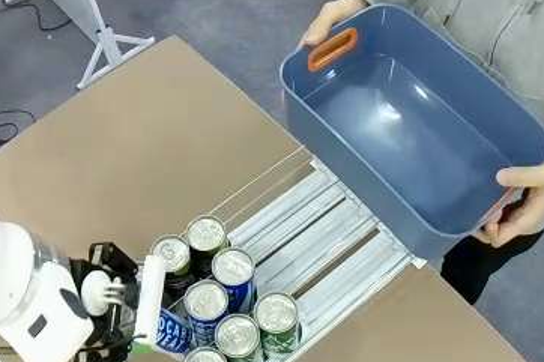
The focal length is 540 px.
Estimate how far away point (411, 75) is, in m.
0.665
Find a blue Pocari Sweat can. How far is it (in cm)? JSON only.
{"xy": [232, 263], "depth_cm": 64.9}
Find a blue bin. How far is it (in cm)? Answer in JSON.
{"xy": [395, 111], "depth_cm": 67.1}
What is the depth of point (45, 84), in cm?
213.3
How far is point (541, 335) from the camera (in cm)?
165.2
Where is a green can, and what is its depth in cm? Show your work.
Pixel: (275, 311)
Opposite edges: (261, 330), (299, 319)
Span in pixels = √((299 − 261)² + (330 − 319)²) = 40 px
True span ≈ 4.5 cm
Depth = focal length × true span ÷ span in pixels = 540 × 4.5 ÷ 40 = 60.8 cm
